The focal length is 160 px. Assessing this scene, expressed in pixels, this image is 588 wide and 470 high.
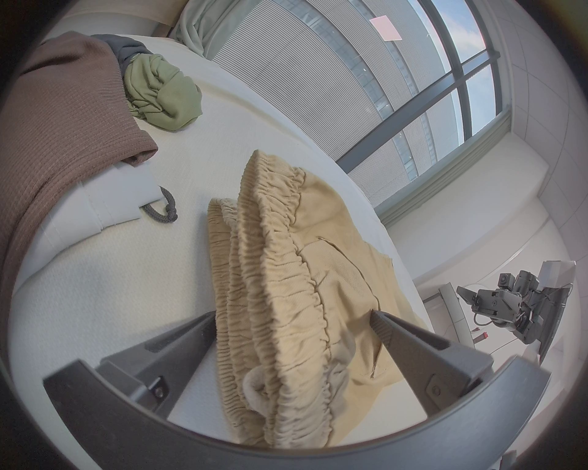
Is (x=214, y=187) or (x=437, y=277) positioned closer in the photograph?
(x=214, y=187)

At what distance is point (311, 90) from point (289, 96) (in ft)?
0.531

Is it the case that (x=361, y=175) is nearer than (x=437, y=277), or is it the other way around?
(x=361, y=175)

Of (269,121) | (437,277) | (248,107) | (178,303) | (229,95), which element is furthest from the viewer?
(437,277)

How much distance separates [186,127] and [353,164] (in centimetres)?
139.0

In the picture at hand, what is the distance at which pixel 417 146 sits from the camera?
1203mm

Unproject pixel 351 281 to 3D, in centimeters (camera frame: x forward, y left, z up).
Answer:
(9.3, -3.6, -2.8)

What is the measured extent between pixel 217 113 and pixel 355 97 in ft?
4.103

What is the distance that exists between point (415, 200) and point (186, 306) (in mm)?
2154

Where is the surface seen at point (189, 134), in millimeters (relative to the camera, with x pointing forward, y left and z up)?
(133, 112, 109)

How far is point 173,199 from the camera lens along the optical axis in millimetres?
88

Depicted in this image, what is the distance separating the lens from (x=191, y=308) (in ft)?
0.224

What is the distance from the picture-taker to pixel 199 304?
7.3cm

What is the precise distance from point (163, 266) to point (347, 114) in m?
1.445

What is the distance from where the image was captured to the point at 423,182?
1351mm

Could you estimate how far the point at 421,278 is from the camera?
1.633 meters

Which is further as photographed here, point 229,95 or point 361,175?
point 361,175

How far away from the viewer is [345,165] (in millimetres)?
1289

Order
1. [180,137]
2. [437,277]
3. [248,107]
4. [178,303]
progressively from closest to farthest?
[178,303] < [180,137] < [248,107] < [437,277]

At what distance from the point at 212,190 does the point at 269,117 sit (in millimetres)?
385

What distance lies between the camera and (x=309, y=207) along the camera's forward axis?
94 mm

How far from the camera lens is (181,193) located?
0.097 m

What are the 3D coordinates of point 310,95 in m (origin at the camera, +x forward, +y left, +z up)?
(0.885, -0.115, 0.977)
